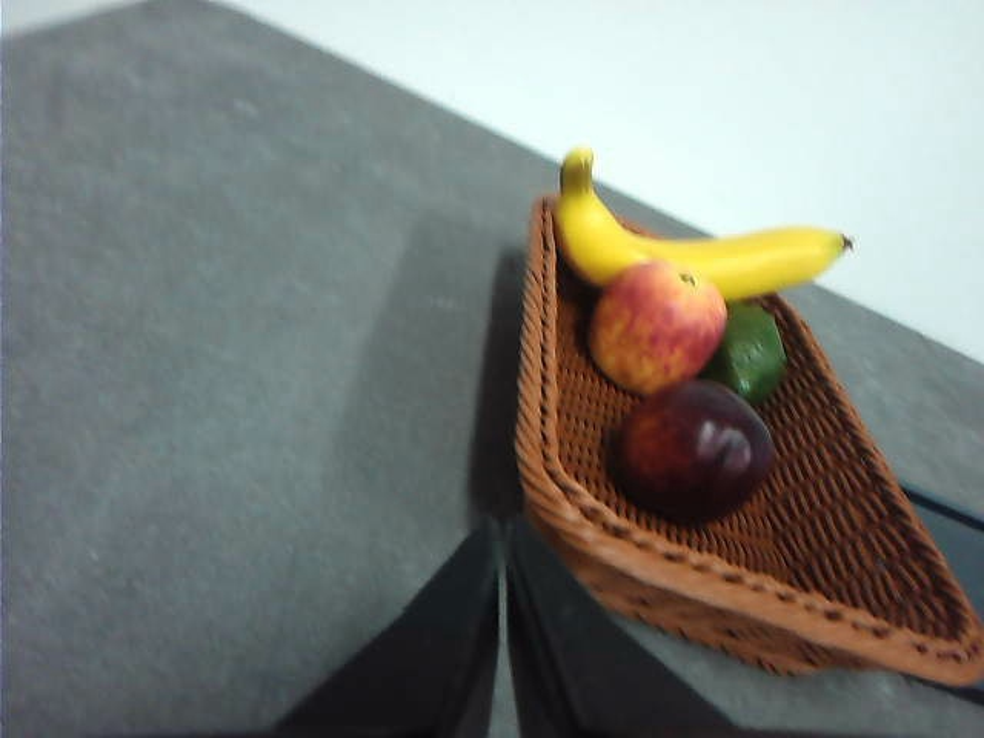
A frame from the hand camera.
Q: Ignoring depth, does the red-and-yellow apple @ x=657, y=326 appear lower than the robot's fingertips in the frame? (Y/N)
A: N
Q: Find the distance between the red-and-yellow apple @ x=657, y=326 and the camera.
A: 35.7 centimeters
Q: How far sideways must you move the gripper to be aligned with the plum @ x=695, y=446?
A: 7.7 centimeters to the right
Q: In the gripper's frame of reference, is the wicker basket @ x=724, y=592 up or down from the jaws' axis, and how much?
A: 7.4 centimeters down
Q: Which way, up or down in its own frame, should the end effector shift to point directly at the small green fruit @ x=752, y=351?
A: Down
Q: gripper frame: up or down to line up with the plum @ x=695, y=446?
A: Down
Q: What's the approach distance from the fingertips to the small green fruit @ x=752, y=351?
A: 26.6 centimeters
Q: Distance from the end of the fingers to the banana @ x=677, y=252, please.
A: 32.9 centimeters
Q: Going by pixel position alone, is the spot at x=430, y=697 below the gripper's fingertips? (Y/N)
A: Y
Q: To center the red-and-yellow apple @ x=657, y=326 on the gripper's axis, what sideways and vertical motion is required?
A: 7.8 centimeters to the right; 3.3 centimeters down
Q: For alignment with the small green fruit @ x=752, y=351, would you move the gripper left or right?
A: Right
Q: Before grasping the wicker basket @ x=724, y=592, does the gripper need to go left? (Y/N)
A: N
